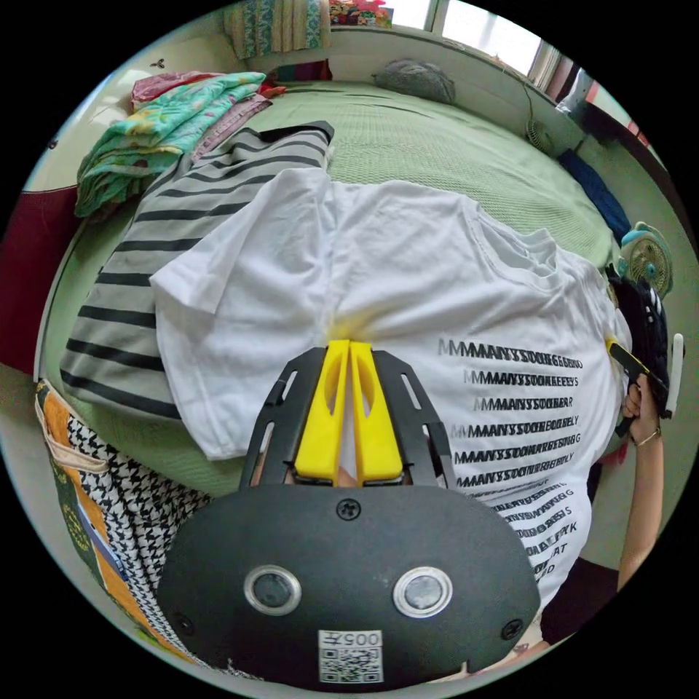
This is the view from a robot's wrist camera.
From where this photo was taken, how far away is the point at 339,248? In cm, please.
15.2 cm
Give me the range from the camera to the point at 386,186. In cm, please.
16.3 cm
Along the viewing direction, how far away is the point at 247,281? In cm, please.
13.0 cm
